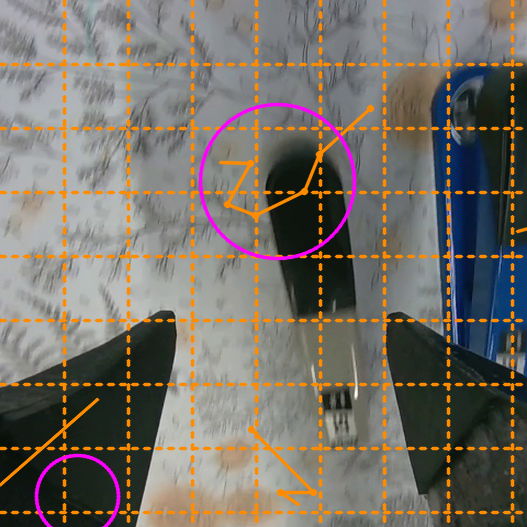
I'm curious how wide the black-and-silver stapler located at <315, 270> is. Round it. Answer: About 1 in
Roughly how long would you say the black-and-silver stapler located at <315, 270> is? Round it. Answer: About 6 in
